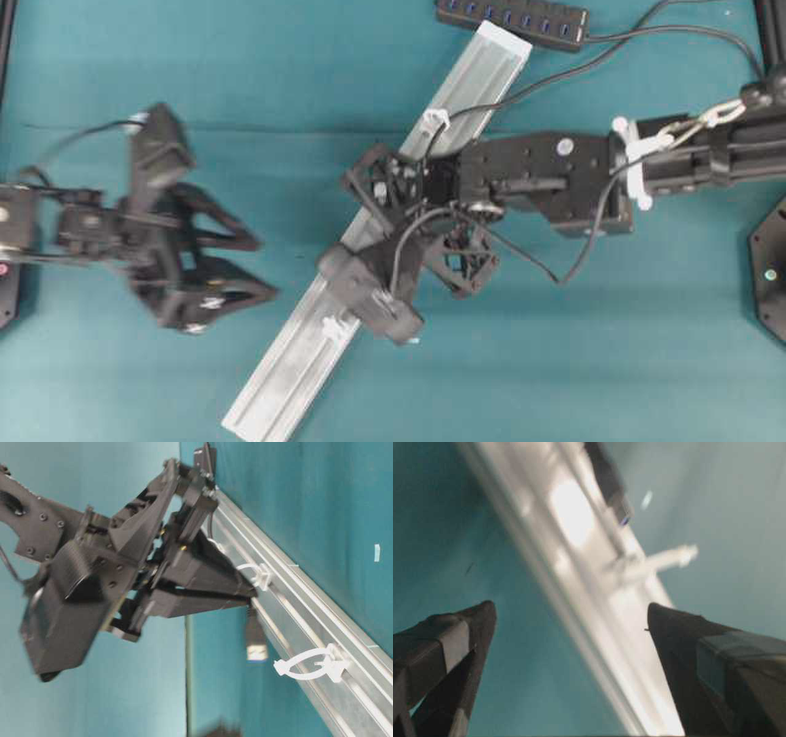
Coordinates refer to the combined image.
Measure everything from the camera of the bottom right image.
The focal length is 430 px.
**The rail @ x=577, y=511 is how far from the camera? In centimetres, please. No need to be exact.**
25cm

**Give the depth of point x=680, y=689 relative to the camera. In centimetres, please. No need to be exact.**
14cm

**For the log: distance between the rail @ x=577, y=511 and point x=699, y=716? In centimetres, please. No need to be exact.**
15cm

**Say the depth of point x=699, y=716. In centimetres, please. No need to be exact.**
13cm

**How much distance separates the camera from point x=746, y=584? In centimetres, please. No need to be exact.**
35cm

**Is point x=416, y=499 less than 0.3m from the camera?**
yes

